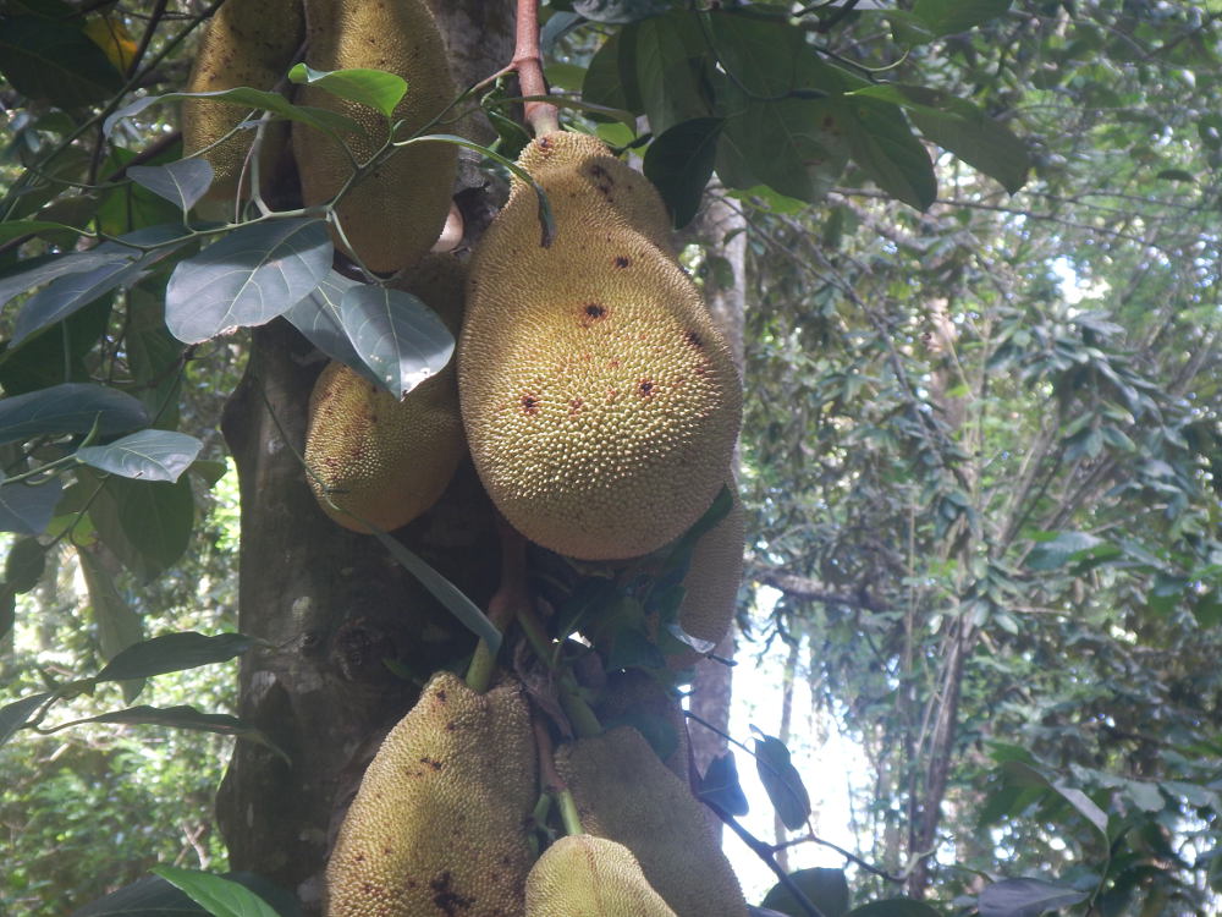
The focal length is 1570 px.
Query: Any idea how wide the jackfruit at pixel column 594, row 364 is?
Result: 0.25 metres.
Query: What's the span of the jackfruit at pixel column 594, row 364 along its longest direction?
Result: 0.40 metres.
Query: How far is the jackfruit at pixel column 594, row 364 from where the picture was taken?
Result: 1.46 metres.
